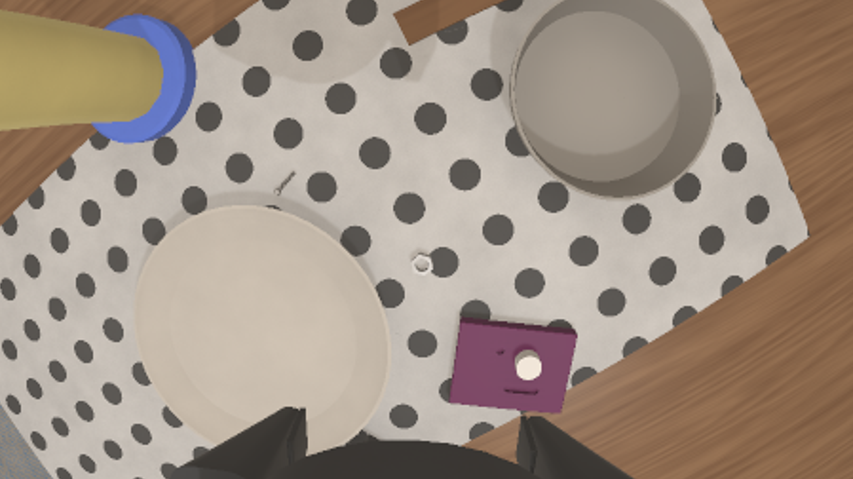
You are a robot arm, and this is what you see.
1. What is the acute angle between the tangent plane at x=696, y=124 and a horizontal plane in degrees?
85
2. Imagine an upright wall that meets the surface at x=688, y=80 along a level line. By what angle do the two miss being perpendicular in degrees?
81
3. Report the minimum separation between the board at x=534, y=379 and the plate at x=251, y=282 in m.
0.042
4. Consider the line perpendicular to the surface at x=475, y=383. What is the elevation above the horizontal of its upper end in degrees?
90
